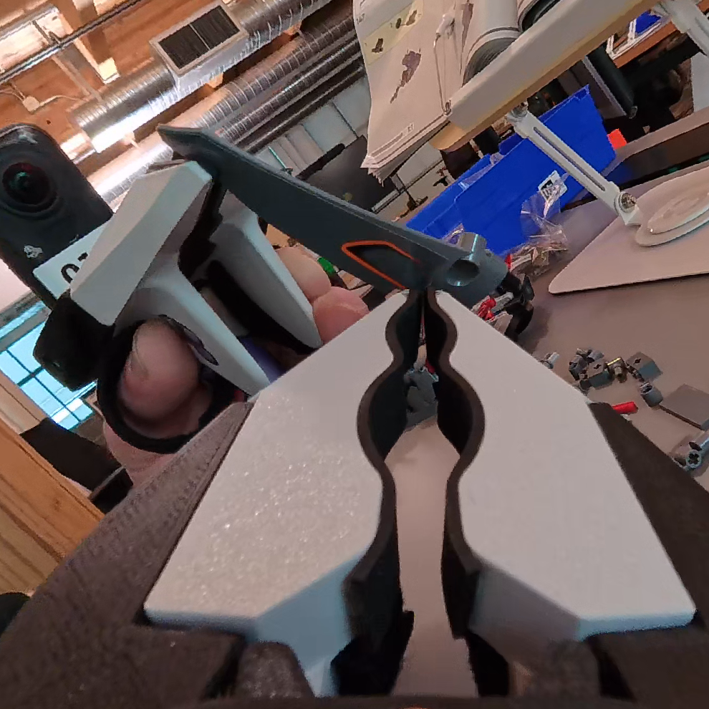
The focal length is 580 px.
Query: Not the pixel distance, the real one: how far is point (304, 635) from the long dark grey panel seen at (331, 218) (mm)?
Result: Around 91 mm.
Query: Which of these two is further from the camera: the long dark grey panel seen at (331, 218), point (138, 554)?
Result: The long dark grey panel seen at (331, 218).
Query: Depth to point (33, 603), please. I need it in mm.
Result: Around 70 mm.
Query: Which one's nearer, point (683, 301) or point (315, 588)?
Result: Point (315, 588).
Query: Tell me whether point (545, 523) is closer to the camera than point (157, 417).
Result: Yes.
